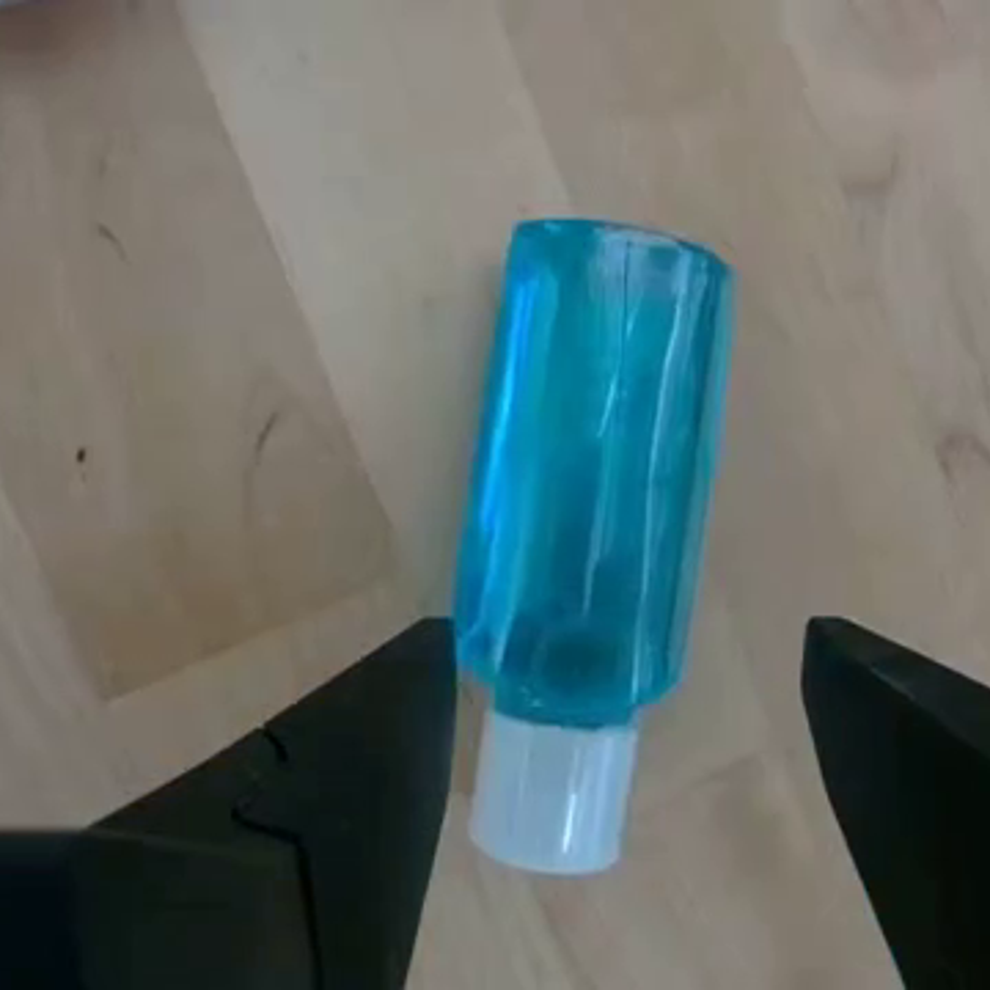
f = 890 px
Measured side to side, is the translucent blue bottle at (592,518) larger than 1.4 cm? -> Yes
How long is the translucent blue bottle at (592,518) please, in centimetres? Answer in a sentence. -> In real life, the translucent blue bottle at (592,518) is about 8.7 cm long.
